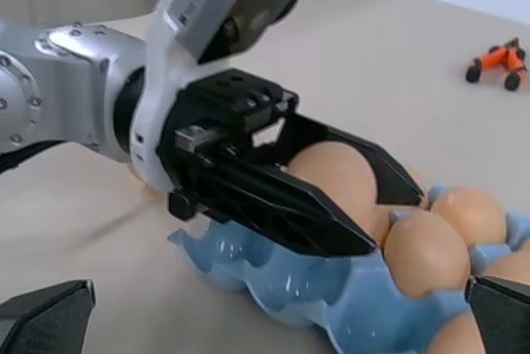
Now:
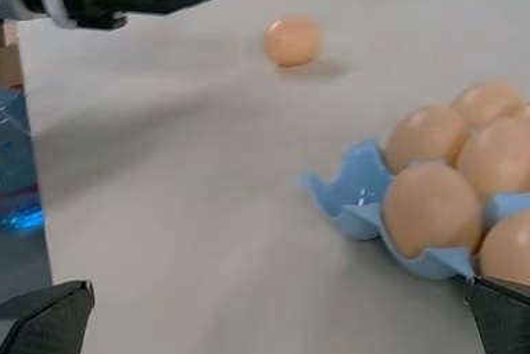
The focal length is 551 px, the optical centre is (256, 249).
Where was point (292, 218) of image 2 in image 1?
[165, 272]
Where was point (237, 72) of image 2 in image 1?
hidden
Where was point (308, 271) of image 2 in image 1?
[182, 325]
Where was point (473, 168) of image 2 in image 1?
hidden
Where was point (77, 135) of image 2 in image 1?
out of view
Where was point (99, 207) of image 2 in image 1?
out of view
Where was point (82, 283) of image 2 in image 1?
on the gripper
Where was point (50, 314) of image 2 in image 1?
on the gripper
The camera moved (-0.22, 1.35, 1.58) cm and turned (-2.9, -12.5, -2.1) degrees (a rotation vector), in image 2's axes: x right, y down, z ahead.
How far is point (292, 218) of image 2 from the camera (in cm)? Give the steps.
In image 1: (165, 272)
Lens distortion: small
Corrected for the turn = (165, 272) rotated by (2.9, 12.5, 2.1) degrees = (286, 243)
Parallax in y = 243 - 218 = 25 px
Pixels from centre = 243 - 249 = -6 px
Depth = (focal length * move down - pixels from centre * move ahead) / parallax = (551 * 1.35 - (-6) * 1.58) / 25 = (743.85 - (-9.48)) / 25 = 753.33 / 25 = 30.1 cm
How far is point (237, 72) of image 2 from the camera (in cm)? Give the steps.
In image 1: hidden, so can't triangulate
Depth by eye ≈ 47.3 cm
